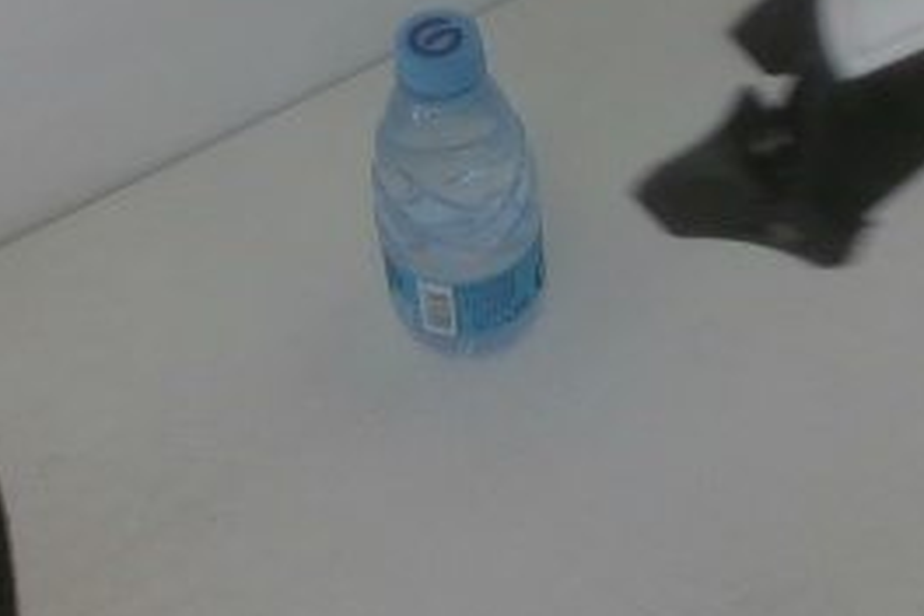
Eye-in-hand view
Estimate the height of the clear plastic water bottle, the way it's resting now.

Its top is 16.7 centimeters up.

